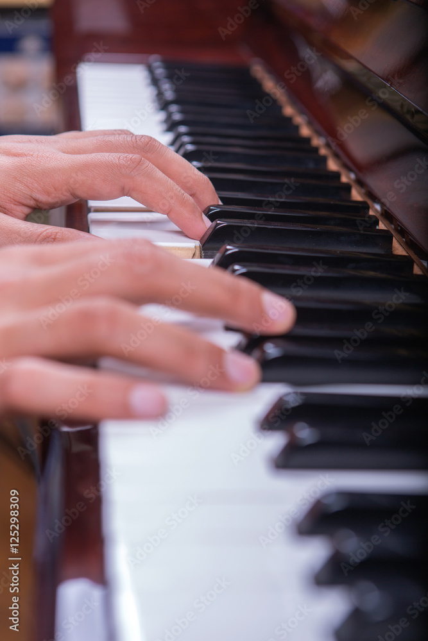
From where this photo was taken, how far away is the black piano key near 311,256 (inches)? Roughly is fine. 18
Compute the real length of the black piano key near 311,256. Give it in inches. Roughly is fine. 4
